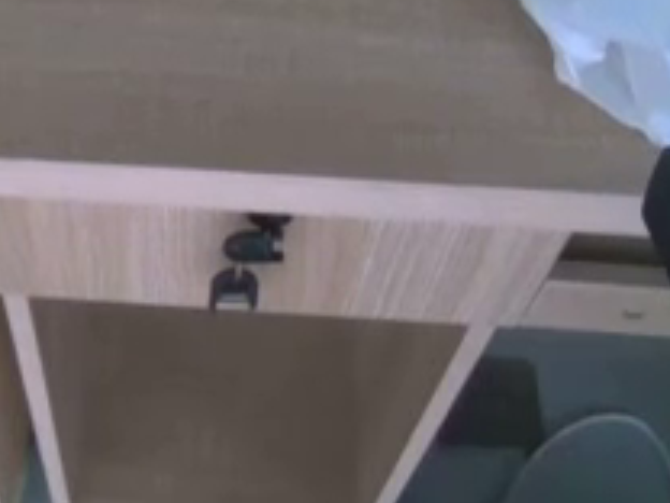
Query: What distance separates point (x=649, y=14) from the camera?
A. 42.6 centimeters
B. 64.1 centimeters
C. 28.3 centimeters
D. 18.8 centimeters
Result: A.
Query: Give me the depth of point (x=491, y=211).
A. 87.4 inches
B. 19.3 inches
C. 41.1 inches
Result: B.
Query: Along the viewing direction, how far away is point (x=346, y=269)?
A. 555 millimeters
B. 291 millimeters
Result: A.
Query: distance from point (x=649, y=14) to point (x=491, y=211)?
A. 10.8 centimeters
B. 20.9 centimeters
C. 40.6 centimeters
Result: A.
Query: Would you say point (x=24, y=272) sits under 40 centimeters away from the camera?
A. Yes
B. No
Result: B.
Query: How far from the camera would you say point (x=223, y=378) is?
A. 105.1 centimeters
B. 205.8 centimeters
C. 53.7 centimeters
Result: A.
